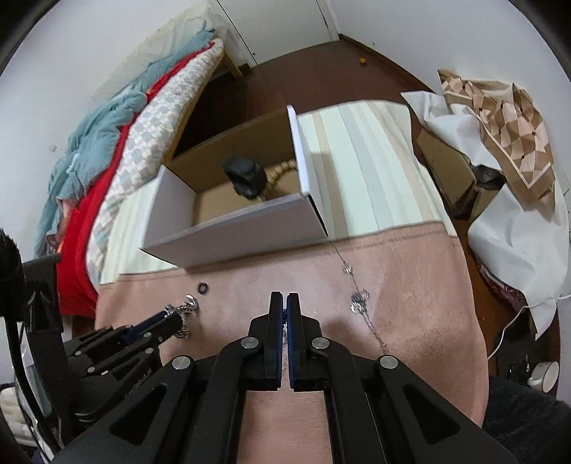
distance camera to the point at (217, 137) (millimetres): 222
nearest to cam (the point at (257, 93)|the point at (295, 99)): point at (295, 99)
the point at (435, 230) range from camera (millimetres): 165
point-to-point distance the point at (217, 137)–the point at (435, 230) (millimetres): 245
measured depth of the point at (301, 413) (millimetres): 145
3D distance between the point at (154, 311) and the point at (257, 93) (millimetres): 1550
